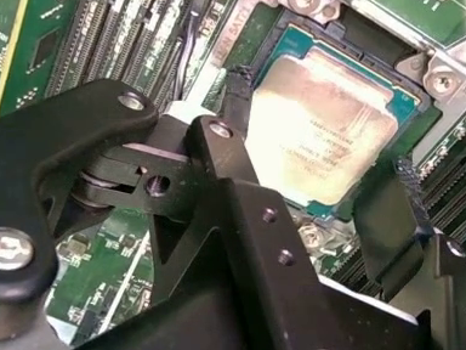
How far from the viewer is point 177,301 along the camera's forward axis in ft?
0.233

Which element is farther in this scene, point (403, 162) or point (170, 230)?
point (403, 162)

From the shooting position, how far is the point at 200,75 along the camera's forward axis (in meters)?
0.145

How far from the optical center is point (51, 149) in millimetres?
82

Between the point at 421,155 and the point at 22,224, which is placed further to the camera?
the point at 421,155

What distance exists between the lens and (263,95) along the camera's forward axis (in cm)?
13.9

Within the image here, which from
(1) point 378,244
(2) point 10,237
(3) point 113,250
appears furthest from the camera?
(3) point 113,250

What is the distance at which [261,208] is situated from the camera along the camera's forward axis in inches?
3.39

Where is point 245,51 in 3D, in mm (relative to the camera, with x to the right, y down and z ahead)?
(4, -36, 140)

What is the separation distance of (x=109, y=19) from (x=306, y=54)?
56 mm

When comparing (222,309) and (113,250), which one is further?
(113,250)

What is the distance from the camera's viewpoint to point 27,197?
2.80 inches

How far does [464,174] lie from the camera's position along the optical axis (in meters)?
0.153

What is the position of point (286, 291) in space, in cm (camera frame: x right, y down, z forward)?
(0.8, 1.7, 7.1)

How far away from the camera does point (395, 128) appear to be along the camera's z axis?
0.460 ft

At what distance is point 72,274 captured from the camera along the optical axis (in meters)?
0.205

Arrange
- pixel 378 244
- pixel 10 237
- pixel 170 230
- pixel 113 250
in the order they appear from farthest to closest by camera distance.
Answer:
pixel 113 250 > pixel 378 244 > pixel 170 230 > pixel 10 237

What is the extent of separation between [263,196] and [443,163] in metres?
0.090

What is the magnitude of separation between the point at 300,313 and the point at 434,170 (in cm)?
10.6

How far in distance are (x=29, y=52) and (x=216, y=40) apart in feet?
0.160

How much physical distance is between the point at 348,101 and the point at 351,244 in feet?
0.203

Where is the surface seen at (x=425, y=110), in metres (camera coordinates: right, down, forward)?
(0.059, -0.020, 0.143)

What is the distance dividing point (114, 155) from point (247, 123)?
1.56 inches
